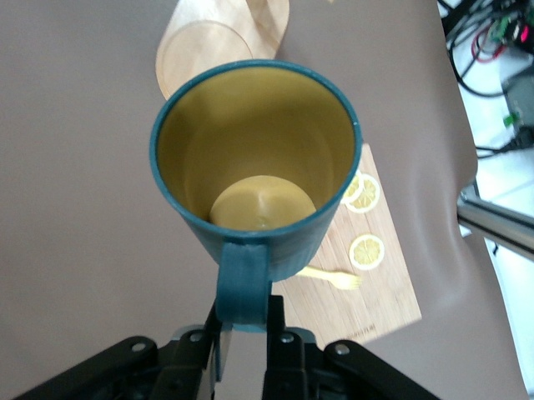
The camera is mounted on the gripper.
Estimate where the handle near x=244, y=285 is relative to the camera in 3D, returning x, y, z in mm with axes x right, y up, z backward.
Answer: (-8, -27, -107)
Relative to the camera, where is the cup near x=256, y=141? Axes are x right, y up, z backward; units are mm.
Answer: (-7, 33, -172)
